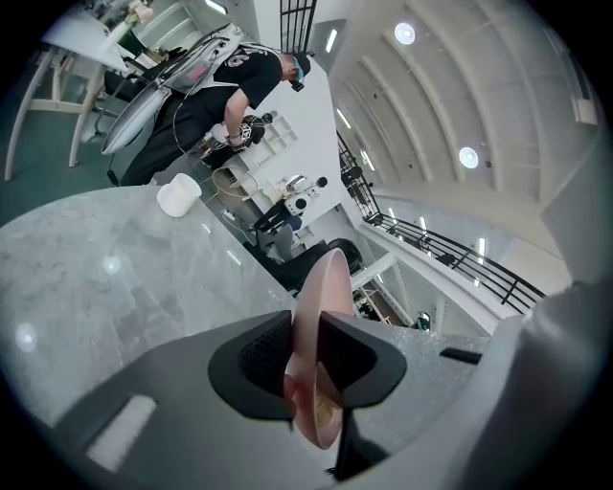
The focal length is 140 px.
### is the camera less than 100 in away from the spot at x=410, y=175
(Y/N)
N.

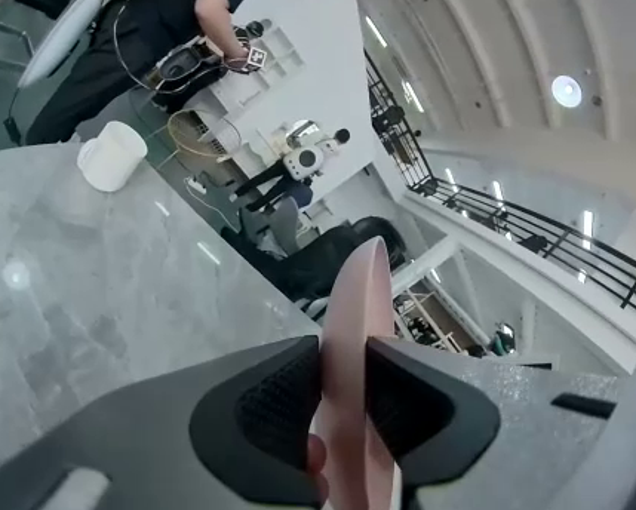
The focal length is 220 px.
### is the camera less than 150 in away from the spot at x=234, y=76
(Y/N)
Y.

